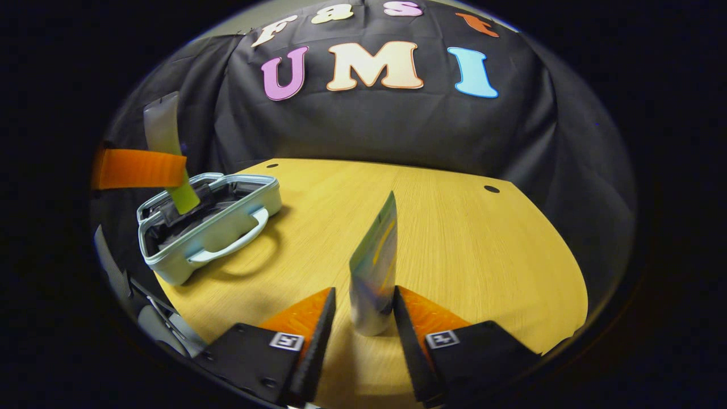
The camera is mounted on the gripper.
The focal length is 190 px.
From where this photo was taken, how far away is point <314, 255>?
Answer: about 26.1 cm
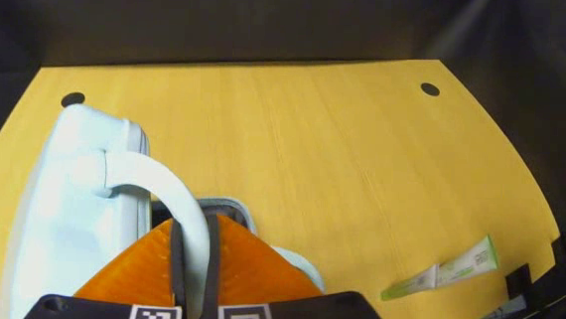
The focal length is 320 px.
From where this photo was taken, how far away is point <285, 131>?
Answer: about 57.2 cm
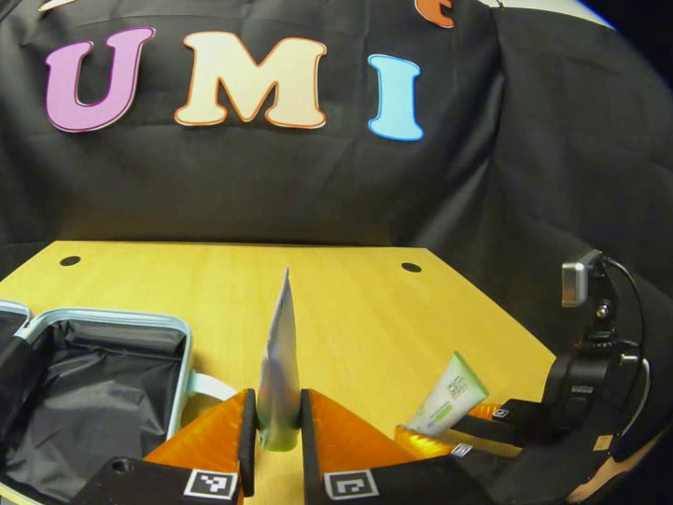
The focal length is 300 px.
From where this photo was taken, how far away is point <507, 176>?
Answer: about 71.7 cm
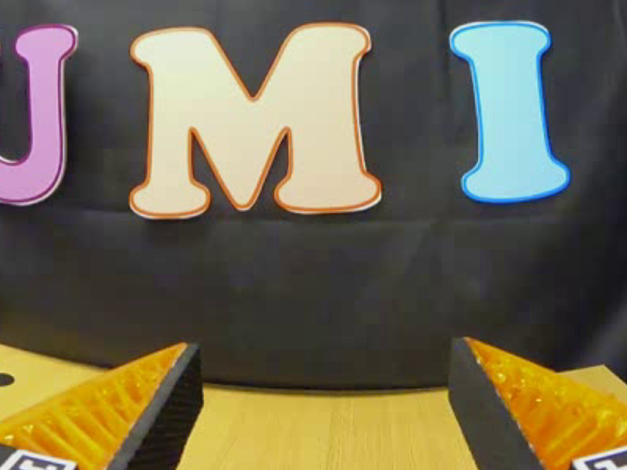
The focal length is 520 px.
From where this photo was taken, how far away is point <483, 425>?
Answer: about 12.9 cm
